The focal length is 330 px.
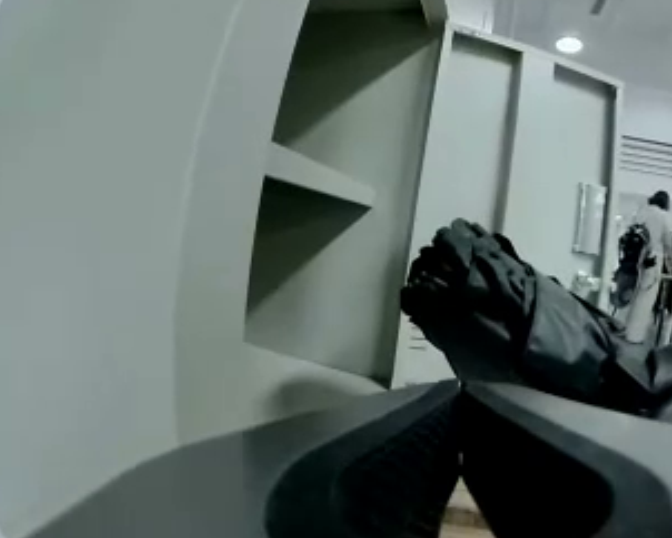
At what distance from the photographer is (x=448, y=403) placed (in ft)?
0.326

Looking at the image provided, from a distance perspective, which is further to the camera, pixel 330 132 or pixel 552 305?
pixel 330 132

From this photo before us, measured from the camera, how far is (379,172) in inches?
14.46

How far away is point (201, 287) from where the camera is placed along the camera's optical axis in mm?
102

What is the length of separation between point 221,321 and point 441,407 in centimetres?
7.3

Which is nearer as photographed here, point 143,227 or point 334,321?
point 143,227

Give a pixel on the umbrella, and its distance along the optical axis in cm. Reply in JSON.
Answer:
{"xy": [510, 314], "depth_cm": 15.5}

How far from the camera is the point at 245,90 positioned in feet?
0.317

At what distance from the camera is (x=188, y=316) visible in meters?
0.099

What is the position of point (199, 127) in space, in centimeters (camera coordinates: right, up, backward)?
(-3.8, 3.6, -8.7)

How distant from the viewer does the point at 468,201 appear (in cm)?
33.7

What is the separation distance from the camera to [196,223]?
0.096 meters

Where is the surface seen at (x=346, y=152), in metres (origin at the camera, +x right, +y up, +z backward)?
(0.007, 0.135, -0.384)

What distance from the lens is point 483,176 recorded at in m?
0.331

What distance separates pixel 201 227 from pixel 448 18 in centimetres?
36.8

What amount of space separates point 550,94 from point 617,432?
0.396 meters

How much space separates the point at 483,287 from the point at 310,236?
275mm

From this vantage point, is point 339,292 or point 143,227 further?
point 339,292
